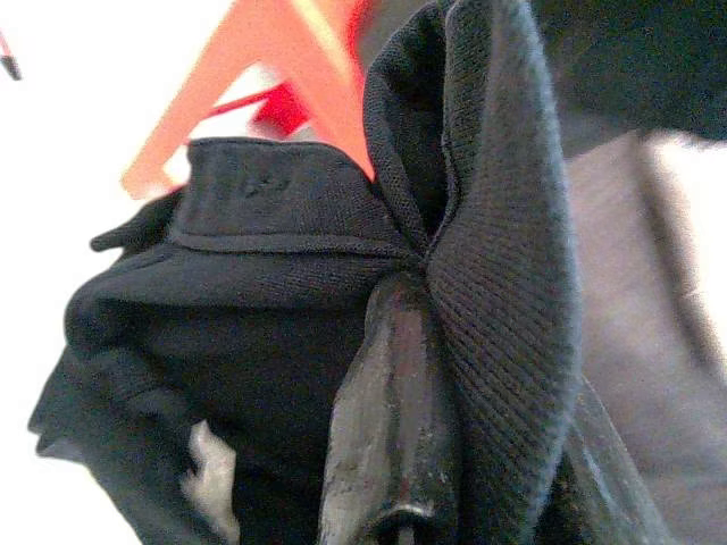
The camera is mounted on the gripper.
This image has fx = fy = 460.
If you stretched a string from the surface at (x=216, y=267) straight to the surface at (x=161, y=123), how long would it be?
About 55.1 centimeters.
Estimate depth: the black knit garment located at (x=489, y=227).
About 6.5 centimeters.
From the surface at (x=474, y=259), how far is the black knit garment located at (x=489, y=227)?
About 0.5 centimeters.
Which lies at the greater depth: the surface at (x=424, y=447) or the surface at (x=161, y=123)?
The surface at (x=161, y=123).
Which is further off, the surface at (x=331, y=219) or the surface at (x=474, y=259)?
The surface at (x=331, y=219).
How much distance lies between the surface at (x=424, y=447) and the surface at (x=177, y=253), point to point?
About 8.7 centimeters.
